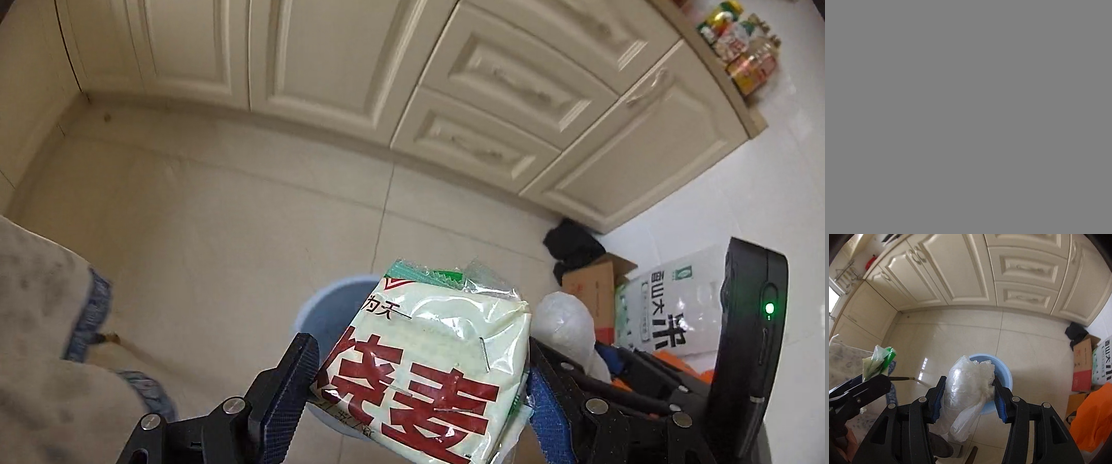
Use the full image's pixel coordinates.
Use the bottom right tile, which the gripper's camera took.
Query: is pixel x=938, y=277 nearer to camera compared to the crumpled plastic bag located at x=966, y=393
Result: No.
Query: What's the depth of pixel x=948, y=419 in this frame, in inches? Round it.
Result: 4 inches, roughly.
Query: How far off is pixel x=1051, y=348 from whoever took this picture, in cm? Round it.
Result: Estimated at 56 centimetres.
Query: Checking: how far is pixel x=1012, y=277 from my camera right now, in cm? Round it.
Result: Somewhere near 44 centimetres.
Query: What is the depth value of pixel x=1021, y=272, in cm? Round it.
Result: It's roughly 39 centimetres from the lens.
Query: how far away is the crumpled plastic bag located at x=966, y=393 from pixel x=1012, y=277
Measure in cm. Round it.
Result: Roughly 59 centimetres.
